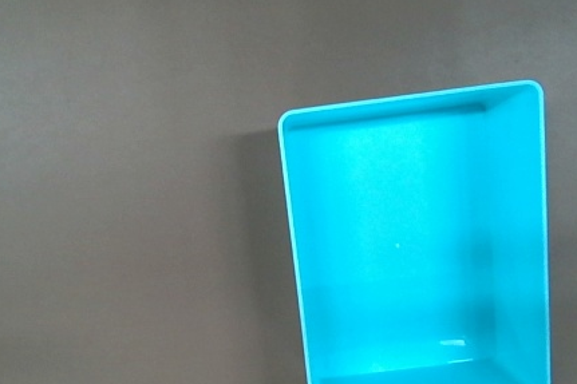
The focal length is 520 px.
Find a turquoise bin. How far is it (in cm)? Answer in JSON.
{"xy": [415, 193], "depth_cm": 58.1}
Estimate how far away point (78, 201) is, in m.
0.593
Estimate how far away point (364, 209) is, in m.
0.585
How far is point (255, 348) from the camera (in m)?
0.619
